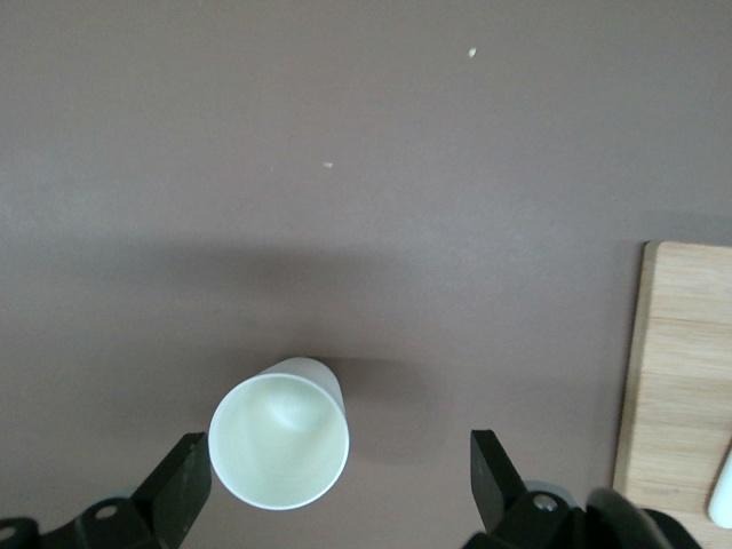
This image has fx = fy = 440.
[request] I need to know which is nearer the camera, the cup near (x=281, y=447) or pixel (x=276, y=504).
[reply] pixel (x=276, y=504)
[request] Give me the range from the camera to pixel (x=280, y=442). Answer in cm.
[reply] approximately 29.7 centimeters
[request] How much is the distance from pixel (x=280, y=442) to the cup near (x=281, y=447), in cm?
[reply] approximately 0.6 centimeters
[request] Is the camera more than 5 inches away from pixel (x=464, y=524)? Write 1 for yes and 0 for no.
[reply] 1
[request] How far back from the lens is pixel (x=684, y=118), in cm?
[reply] approximately 30.4 centimeters
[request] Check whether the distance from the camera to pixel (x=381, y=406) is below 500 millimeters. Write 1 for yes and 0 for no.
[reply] 1
